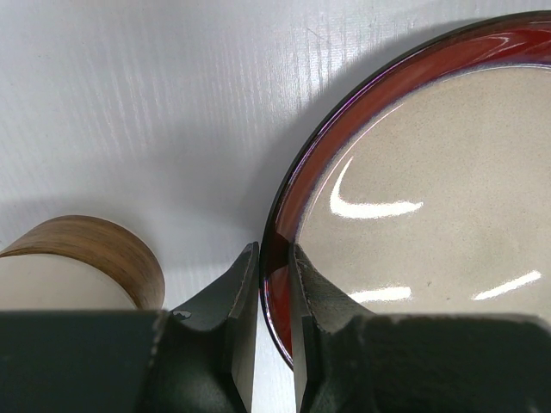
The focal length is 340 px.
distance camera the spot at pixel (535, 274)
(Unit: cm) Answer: 17.5 cm
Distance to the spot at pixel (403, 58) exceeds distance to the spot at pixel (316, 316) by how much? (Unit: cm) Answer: 5.5 cm
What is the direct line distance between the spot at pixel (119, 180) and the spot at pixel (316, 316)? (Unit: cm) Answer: 11.0 cm
